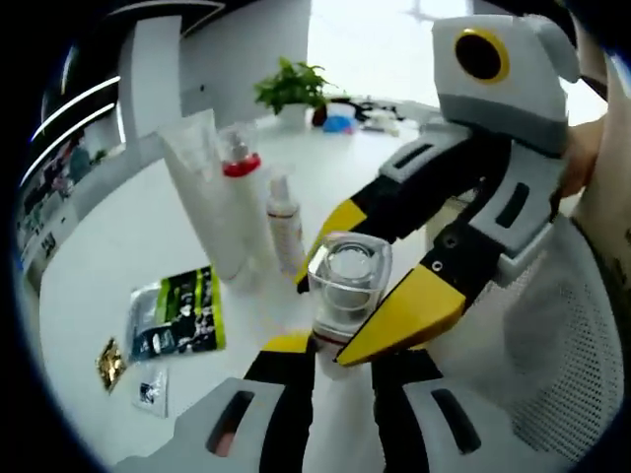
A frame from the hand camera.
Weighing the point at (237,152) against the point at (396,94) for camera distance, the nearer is the point at (237,152).
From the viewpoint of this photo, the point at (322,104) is 823 millimetres away.
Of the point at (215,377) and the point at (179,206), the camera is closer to the point at (215,377).
